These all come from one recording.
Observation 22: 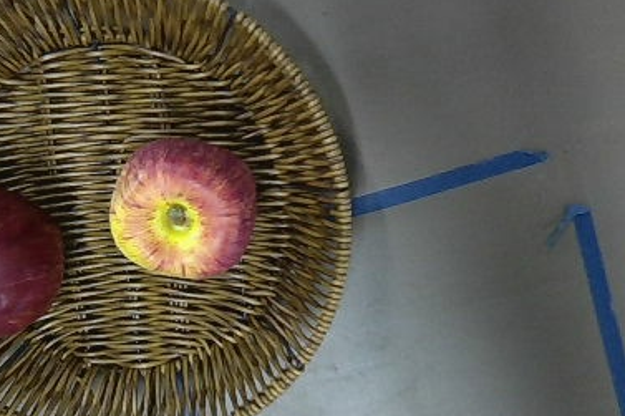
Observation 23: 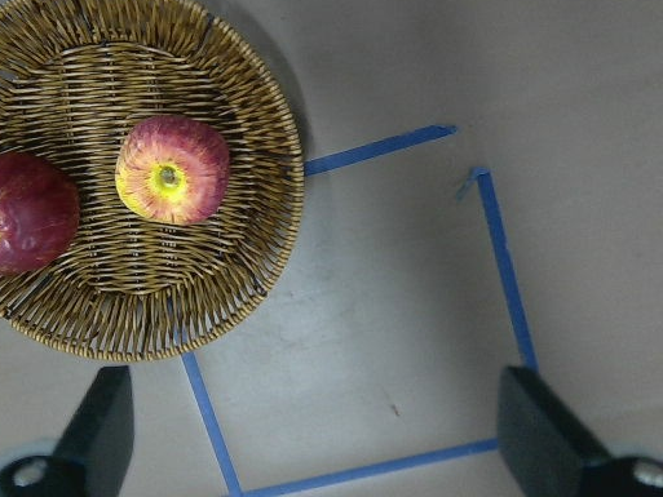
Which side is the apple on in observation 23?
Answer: Left
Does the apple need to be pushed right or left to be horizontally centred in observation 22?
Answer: Right
